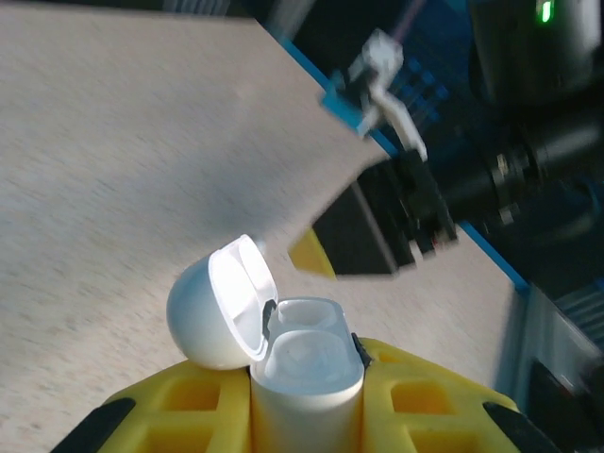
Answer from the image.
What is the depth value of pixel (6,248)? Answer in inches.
10.3 inches or so.
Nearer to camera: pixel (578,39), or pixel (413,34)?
Pixel (578,39) is closer to the camera.
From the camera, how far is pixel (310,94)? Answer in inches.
About 26.4 inches.
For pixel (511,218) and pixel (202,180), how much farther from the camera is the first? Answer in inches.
Just about 10.8 inches.
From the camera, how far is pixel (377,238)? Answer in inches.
Depth: 8.0 inches.
